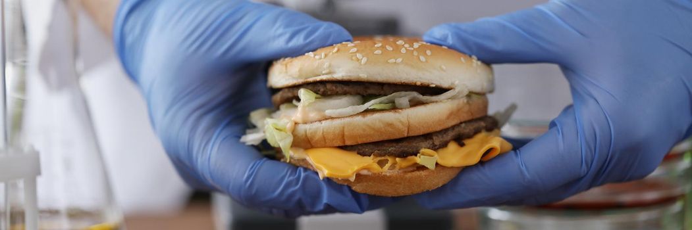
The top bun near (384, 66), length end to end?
9.8 cm

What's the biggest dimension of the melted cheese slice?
10.0 cm

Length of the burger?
11.1 cm

